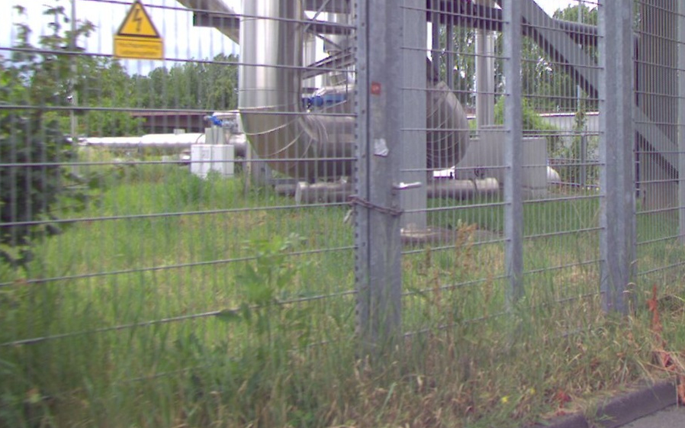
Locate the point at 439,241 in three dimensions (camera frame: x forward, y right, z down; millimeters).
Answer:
(7705, 997, 263)

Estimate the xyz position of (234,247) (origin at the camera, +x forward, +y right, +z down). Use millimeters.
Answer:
(7523, -1032, 302)

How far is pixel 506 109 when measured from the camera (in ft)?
13.8

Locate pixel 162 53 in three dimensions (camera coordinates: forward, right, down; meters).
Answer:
(3.04, -0.72, -0.62)

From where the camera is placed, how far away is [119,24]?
2910mm

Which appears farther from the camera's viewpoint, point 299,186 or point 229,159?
point 299,186

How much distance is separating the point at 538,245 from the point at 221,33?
5.25 metres

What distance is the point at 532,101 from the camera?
427 cm

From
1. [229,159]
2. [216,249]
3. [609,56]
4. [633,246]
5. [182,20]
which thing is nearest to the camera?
[182,20]

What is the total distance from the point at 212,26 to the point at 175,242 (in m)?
5.35

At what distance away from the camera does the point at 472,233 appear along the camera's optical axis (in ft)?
26.9

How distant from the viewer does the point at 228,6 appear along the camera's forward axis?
10.4 feet

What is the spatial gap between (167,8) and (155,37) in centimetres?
30

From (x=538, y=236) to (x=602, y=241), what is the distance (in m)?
0.70

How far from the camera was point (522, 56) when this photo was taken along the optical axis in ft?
13.8

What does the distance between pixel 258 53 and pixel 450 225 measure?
7.00 m

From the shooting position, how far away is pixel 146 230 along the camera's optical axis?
9465 millimetres

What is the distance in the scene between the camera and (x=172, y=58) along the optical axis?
3052 millimetres

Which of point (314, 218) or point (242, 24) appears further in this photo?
point (314, 218)

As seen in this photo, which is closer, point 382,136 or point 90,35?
point 90,35

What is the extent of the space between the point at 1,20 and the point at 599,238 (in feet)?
21.7

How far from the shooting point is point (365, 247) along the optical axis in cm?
789

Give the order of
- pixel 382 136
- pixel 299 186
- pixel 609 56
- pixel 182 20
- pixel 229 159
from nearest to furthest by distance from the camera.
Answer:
pixel 182 20, pixel 229 159, pixel 382 136, pixel 609 56, pixel 299 186
